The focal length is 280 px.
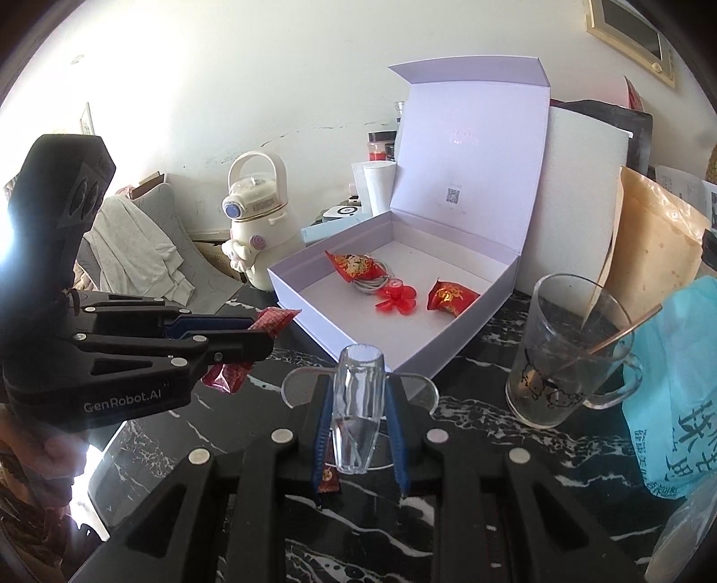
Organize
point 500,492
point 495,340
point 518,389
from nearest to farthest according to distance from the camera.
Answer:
1. point 500,492
2. point 518,389
3. point 495,340

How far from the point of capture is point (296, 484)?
0.07 m

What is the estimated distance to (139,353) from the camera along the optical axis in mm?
88

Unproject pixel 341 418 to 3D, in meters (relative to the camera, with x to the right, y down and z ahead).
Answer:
(-0.006, 0.045, 0.108)

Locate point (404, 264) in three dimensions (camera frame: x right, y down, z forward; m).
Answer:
(0.069, -0.067, 0.392)

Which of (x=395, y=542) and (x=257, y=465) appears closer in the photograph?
(x=257, y=465)

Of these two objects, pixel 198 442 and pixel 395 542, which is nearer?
pixel 395 542

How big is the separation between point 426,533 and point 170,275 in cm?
97.0

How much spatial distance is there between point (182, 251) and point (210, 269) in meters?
0.13

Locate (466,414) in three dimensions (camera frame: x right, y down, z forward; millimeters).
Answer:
(95, 90, 214)

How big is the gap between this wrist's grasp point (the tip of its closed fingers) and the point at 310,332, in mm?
190

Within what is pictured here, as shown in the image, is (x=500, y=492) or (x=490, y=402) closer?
(x=500, y=492)

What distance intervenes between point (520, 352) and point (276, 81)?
74.8 cm

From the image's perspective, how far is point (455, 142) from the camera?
30.0cm

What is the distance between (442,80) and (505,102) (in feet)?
0.35

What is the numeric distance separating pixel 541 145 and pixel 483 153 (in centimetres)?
7.8

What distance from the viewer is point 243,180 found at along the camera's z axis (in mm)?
305

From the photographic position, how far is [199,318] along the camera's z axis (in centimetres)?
14.3

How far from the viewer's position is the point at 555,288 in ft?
0.56

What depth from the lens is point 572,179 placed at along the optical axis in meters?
0.21

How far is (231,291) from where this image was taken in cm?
90.3

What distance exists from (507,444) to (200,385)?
322 millimetres

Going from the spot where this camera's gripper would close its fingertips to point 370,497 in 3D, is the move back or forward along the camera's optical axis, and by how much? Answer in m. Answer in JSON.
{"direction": "forward", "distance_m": 0.045}

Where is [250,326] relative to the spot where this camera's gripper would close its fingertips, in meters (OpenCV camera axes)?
(-0.066, -0.027, 0.031)

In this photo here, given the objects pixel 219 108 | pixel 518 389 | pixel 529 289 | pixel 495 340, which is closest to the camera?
pixel 518 389

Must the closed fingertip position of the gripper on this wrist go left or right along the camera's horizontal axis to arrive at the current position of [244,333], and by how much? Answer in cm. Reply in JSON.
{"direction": "left", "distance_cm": 6.2}

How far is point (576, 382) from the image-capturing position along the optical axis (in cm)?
12.9
